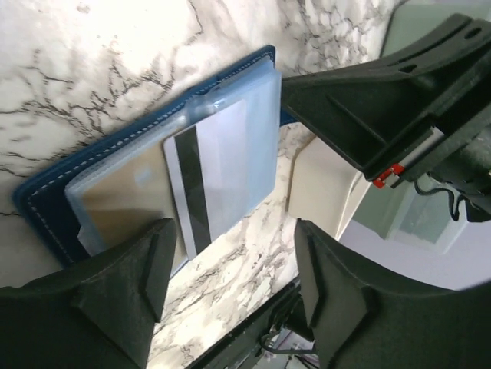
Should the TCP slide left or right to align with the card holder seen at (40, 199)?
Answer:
left
